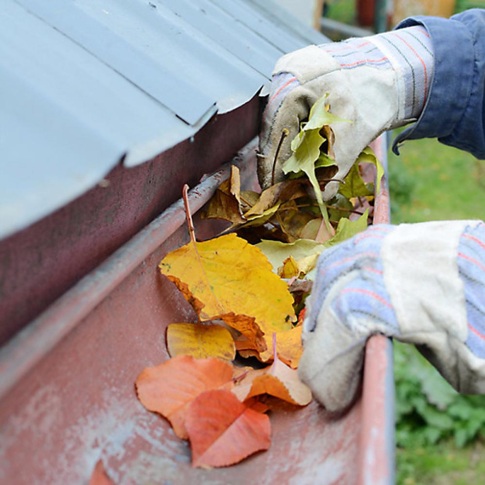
[INFO] depth to the work glove near (x=351, y=92): 78.3 cm
[INFO] depth to the leaf stem near (x=188, y=213): 68.9 cm
[INFO] depth to the green leaf near (x=308, y=164): 75.0 cm
[INFO] depth to the spot at pixel (x=146, y=411): 60.2 cm
